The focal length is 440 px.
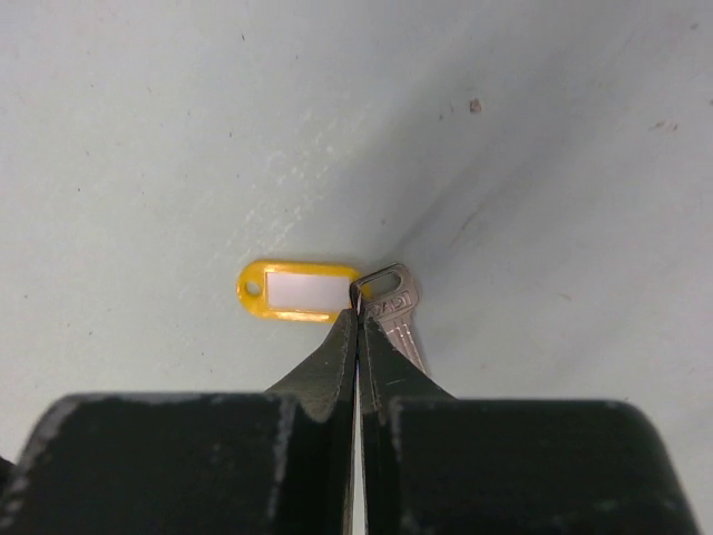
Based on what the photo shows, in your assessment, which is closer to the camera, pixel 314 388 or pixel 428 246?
pixel 314 388

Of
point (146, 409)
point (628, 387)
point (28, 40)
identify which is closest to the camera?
point (146, 409)

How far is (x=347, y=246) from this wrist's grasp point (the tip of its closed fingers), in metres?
0.026

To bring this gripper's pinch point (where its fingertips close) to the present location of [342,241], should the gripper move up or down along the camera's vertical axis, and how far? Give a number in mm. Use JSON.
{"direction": "up", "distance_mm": 27}

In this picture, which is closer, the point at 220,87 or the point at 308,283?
the point at 220,87

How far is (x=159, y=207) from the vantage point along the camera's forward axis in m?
0.153

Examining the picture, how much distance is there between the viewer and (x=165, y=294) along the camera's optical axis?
16.4 cm

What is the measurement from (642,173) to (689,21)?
0.140 feet

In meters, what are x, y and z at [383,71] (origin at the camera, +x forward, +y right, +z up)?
(0.134, 0.007, 0.061)

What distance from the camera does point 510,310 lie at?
0.515 ft

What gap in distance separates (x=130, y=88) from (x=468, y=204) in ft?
0.383

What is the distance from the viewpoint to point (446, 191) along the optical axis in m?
0.145

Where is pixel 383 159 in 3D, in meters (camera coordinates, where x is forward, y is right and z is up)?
(0.143, 0.007, 0.036)

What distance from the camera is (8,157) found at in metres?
0.150

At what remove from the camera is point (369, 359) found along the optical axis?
0.098 meters

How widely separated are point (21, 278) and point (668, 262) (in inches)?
9.30

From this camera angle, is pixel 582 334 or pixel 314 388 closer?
pixel 314 388

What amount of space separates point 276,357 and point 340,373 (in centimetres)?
8.6

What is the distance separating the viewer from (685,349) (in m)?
0.157

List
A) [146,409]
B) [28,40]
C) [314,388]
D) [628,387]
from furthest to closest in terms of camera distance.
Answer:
[628,387]
[28,40]
[314,388]
[146,409]

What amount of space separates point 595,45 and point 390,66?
6.1cm

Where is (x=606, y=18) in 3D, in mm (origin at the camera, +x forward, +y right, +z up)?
(125, 71, 73)

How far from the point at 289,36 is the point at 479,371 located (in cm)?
13.3

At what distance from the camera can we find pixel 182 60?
136 millimetres

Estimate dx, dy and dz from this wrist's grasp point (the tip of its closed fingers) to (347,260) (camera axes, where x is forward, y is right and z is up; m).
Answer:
(0.006, -0.004, 0.020)

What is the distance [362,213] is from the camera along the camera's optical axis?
0.489 feet

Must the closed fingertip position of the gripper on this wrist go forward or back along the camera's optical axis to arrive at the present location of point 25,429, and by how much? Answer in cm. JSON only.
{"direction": "forward", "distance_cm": 4.1}
